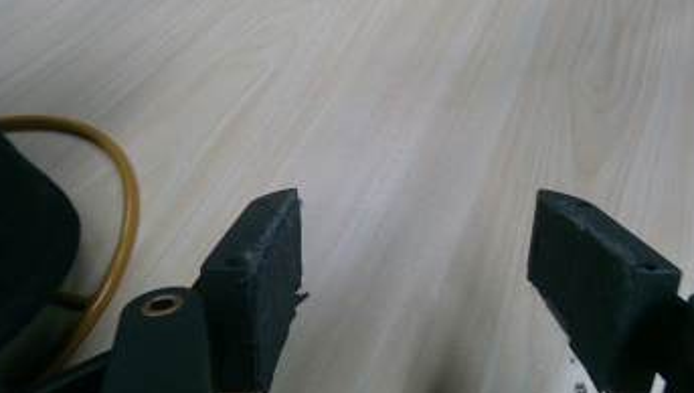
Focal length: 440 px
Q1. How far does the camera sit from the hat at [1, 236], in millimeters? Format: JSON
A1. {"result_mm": 117}

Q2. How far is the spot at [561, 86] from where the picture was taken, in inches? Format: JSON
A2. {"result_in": 7.8}

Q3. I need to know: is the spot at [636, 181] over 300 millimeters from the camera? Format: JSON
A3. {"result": false}

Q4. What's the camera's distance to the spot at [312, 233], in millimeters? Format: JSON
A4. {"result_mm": 170}

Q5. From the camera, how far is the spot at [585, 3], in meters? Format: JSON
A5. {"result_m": 0.230}

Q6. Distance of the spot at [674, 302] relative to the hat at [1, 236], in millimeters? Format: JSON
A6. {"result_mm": 149}

